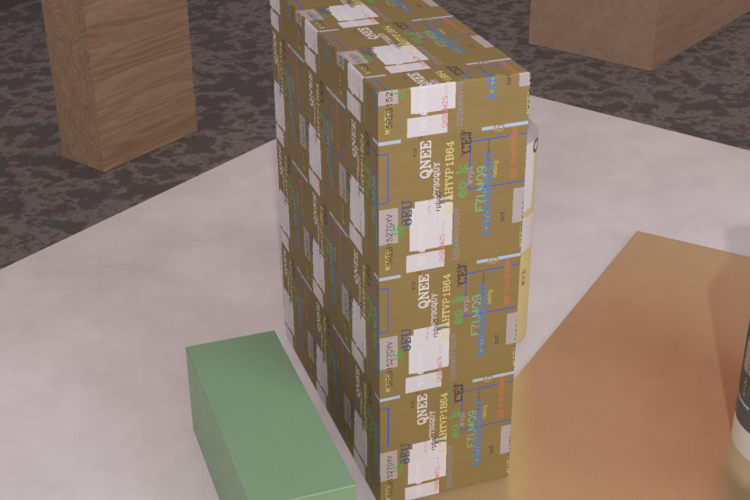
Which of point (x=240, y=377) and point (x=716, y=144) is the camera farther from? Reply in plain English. Point (x=716, y=144), by depth.
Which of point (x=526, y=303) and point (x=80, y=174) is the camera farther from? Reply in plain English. Point (x=80, y=174), by depth.
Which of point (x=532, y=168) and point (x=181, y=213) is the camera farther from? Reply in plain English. Point (x=181, y=213), by depth.
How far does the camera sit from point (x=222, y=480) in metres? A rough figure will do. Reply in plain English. I'd say 0.57 meters.
